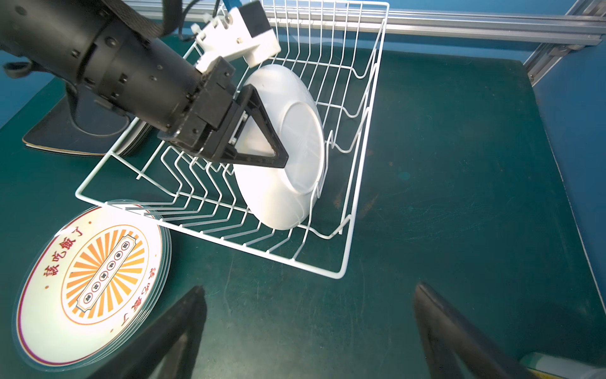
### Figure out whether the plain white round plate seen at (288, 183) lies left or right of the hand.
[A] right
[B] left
B

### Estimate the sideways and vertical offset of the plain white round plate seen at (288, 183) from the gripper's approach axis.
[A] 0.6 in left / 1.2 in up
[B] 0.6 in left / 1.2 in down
B

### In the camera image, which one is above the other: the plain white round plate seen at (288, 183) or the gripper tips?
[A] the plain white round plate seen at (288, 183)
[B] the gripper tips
A

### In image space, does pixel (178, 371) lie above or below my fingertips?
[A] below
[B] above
A

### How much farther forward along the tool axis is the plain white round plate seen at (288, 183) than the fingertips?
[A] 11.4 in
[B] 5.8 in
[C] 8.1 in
B

